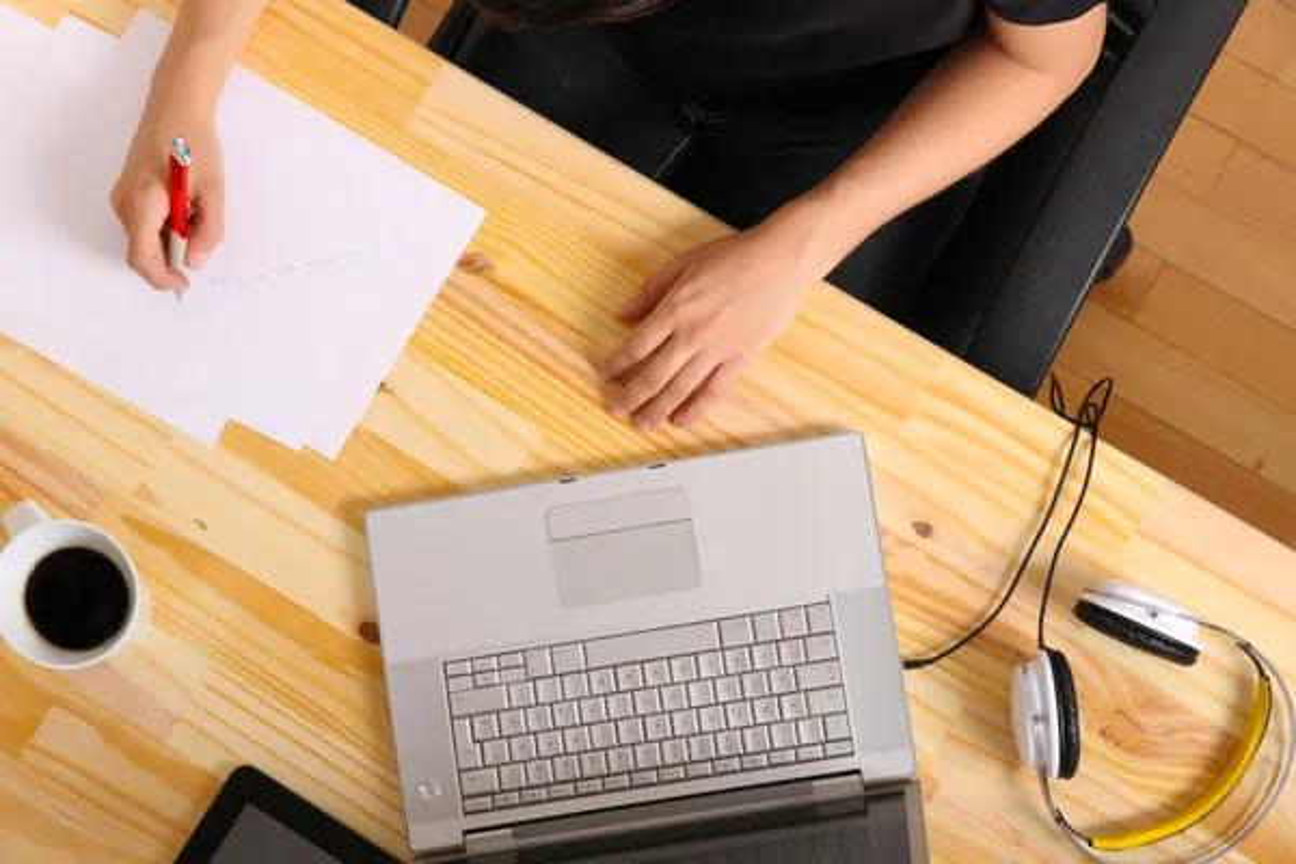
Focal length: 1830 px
camera to the black cable distance pls
A. 4 ft
B. 9 ft
C. 1 ft
D. 2 ft
Answer:
A
Give the 3D distance separating the white sheet of paper at [322, 243] and the black cable at [1078, 426]. Roughly is fine.
Answer:
2 ft.
how far between pixel [556, 227] and the laptop keyboard at [649, 707]
Roughly is fine.
Answer:
1 ft.
Would you say the laptop keyboard lies more than 1.7 ft from where the camera is?
A. No
B. Yes
Answer:
B
Distance of the white sheet of paper at [322, 243] from camera < 7 ft?
A. Yes
B. No
Answer:
A
